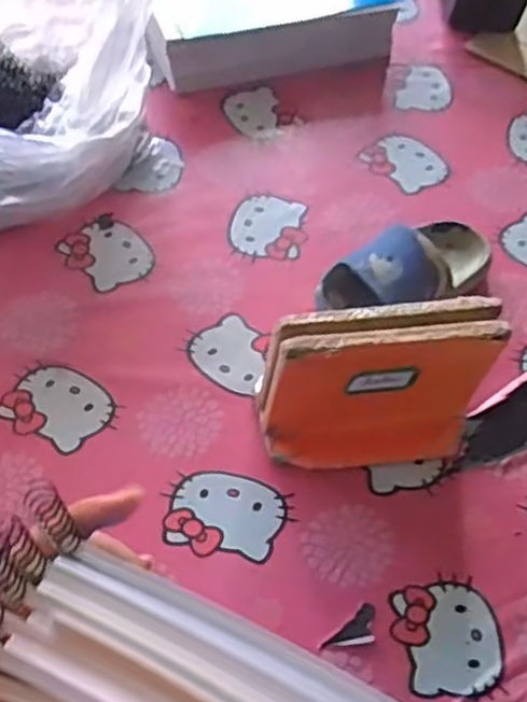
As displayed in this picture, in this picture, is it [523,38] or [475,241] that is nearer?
[475,241]

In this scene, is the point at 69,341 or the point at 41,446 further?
the point at 69,341

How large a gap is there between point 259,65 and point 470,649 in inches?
24.51

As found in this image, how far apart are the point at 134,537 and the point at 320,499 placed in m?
0.143

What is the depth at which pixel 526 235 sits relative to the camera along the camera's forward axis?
77.2 cm

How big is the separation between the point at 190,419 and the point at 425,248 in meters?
0.236

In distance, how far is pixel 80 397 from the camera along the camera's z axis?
594 millimetres

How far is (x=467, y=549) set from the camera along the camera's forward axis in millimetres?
556

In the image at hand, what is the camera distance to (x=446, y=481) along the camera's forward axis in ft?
1.938

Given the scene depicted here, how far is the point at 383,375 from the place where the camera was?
0.549 meters

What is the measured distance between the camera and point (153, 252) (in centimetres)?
70.1

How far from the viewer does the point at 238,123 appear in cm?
82.6

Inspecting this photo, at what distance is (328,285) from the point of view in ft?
2.200

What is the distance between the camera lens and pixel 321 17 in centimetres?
85.4

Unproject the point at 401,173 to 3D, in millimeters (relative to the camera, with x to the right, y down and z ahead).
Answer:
(131, -169, 804)

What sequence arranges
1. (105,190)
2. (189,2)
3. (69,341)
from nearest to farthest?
(69,341), (105,190), (189,2)

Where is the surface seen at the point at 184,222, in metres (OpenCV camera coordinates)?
(-0.076, -0.118, 0.732)

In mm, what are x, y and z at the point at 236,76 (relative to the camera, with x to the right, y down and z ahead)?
(-32, -283, 851)

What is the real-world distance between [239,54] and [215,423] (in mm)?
433

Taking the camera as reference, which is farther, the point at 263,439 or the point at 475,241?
the point at 475,241

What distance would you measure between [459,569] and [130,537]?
9.27 inches

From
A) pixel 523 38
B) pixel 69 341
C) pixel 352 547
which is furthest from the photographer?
pixel 523 38

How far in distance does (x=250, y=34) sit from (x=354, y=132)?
145 mm
